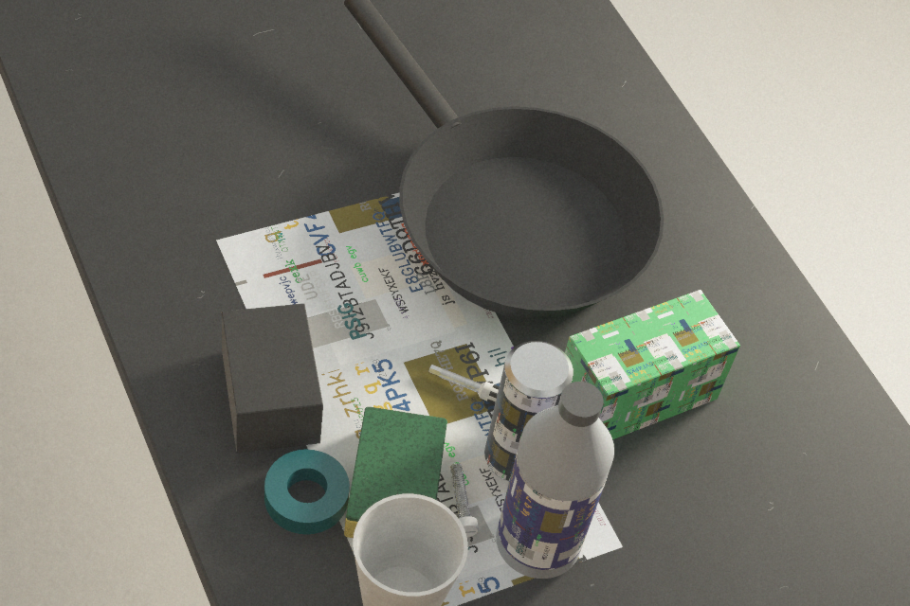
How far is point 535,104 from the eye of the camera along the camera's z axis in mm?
1586

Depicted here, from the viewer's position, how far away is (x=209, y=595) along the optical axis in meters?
1.248

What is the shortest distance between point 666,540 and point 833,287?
1106mm

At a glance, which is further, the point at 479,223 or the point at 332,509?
the point at 479,223

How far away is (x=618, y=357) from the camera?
1309 millimetres

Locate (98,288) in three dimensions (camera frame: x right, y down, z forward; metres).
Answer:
(-0.309, -0.013, 1.395)

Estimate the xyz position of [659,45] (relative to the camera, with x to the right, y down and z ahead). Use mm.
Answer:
(328, -414, 2590)

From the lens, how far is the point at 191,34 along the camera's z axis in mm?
1593

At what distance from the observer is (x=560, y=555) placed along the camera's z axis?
1.243 meters

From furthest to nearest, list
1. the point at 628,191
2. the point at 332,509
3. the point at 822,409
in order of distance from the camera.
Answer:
the point at 628,191 → the point at 822,409 → the point at 332,509

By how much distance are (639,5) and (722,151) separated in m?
0.333

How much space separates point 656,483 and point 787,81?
1382 mm

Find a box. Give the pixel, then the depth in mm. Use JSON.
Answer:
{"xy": [271, 378], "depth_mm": 1287}

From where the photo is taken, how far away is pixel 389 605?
1175 millimetres

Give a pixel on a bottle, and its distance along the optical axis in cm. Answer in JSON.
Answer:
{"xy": [555, 484], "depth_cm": 115.8}

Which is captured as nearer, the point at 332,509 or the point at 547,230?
the point at 332,509

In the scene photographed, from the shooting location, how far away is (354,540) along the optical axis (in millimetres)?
1172

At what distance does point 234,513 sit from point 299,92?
46.8 centimetres

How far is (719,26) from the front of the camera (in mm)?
2634
